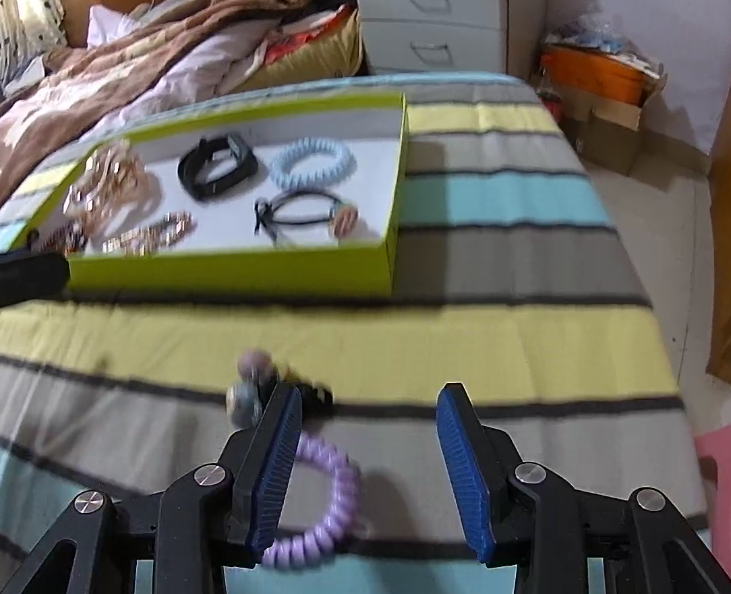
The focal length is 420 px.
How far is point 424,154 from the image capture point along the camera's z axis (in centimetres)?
25.9

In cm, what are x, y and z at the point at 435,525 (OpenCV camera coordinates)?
(2.3, 7.6, 12.2)

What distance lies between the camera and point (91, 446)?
0.502 ft

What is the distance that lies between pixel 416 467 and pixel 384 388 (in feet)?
0.112

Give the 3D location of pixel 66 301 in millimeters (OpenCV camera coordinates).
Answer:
(-192, 4, 217)

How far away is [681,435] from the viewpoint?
0.121m

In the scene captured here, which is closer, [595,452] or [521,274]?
[595,452]

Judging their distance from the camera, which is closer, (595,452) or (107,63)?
(595,452)

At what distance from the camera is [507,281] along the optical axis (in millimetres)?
183

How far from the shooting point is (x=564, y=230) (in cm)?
19.8

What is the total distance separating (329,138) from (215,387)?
0.194 metres

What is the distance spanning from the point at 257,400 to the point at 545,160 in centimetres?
22.3

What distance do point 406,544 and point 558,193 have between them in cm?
19.9

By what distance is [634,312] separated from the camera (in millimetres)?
161

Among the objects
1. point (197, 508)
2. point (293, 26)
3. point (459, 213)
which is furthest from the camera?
point (293, 26)

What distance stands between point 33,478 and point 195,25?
1.135m

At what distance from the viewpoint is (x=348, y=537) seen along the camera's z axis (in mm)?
123

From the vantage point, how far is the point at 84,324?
0.202m

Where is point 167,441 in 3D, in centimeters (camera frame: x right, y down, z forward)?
(-8.3, 6.1, 15.3)

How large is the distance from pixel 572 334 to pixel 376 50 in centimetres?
101.6

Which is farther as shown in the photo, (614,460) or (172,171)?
(172,171)

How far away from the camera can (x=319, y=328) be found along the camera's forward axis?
180 millimetres

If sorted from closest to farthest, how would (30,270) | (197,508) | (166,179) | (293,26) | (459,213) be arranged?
(197,508), (30,270), (459,213), (166,179), (293,26)
